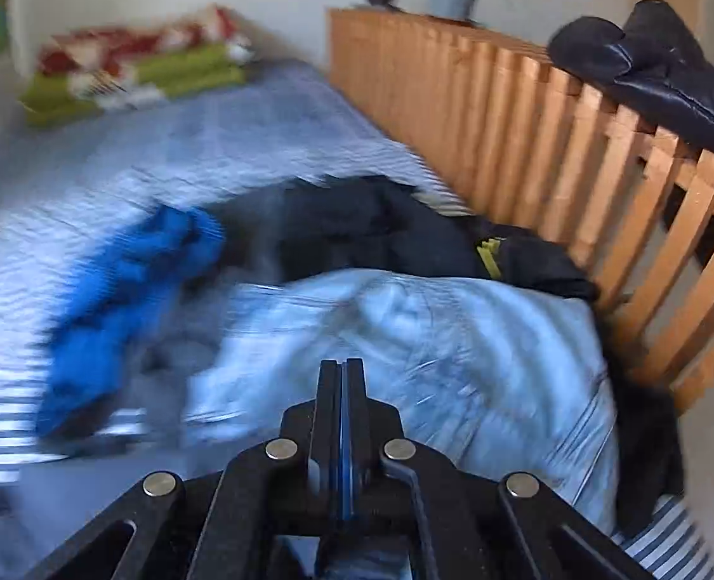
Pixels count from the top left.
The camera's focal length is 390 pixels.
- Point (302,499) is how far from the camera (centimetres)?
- The camera is 6.8cm from point (302,499).
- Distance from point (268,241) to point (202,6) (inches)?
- I get 59.3in.
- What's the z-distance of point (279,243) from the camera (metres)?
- 0.415m, roughly.
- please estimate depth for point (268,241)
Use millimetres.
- 429mm from the camera.
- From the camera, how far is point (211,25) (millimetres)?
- Close to 1003mm.
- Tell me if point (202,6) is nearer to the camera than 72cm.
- no
